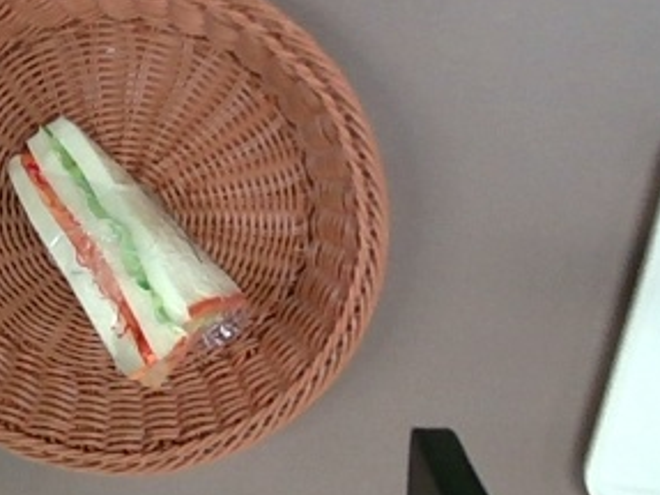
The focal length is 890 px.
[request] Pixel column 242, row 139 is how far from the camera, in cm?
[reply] 49.3
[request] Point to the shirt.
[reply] No shirt visible.
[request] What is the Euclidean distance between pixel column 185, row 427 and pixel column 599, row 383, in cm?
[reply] 25.9
